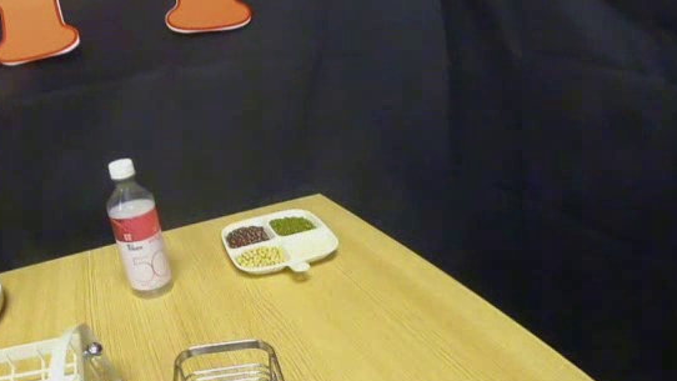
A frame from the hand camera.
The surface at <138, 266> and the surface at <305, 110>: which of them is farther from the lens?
the surface at <305, 110>
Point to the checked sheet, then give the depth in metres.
I don't see any checked sheet in this image.
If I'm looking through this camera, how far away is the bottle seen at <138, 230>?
0.402 m
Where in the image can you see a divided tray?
<281, 241>
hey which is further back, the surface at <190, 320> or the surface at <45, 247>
the surface at <45, 247>
